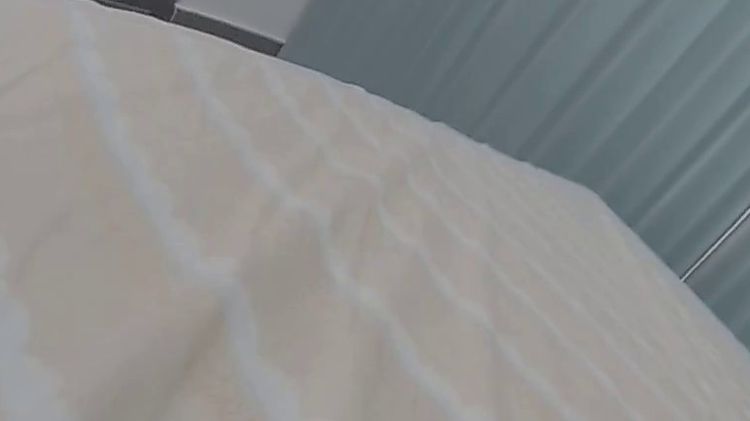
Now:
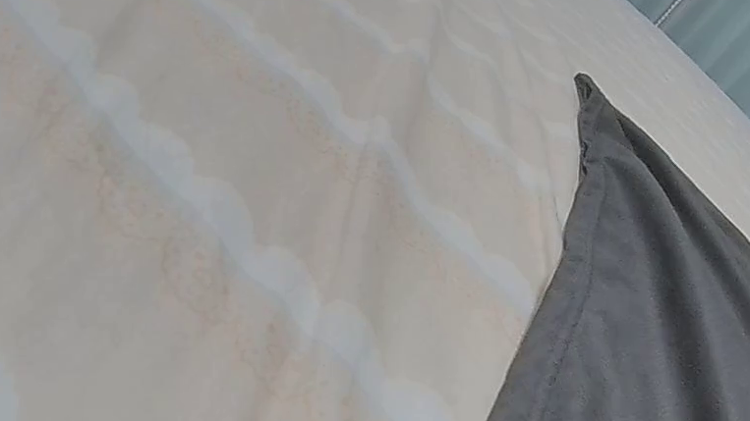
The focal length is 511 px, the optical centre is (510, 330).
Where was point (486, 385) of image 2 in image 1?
out of view
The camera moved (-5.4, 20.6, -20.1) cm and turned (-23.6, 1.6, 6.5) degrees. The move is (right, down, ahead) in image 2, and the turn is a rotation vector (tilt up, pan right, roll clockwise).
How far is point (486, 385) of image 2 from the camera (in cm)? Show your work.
In image 1: out of view, so can't triangulate
Depth by eye: about 15.5 cm
